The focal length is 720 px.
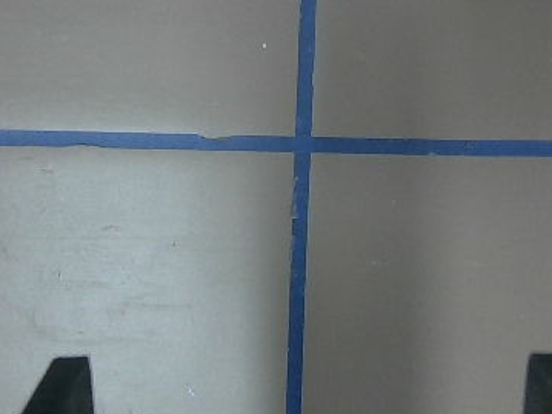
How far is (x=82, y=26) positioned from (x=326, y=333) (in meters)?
0.240

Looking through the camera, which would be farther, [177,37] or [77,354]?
[77,354]

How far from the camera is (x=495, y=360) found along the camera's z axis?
46.2 centimetres

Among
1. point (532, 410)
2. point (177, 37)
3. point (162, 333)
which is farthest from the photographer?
point (162, 333)

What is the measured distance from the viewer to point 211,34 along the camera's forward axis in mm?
425

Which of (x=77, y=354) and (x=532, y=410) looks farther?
(x=77, y=354)

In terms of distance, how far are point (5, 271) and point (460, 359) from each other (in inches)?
11.47

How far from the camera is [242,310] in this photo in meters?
0.452

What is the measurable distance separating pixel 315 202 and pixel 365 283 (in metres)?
0.060

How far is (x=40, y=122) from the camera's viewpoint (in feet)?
1.412

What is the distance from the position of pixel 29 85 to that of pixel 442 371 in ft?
1.021

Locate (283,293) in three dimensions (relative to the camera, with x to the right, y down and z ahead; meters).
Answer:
(0.005, 0.054, 0.451)

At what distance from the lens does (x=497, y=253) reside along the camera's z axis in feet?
1.481

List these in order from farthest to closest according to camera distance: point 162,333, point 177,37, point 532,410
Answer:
point 162,333 > point 177,37 > point 532,410

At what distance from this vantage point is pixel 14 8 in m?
0.419

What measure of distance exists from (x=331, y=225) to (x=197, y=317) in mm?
102

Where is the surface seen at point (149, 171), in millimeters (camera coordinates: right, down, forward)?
(-77, -22, 437)

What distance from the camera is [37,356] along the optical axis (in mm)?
453

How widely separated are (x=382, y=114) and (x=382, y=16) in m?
0.058

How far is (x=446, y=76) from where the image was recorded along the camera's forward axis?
0.433m

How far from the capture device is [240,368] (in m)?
0.458

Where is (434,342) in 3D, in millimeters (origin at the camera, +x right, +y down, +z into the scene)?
(100, 86, 459)

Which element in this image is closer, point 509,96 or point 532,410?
point 532,410
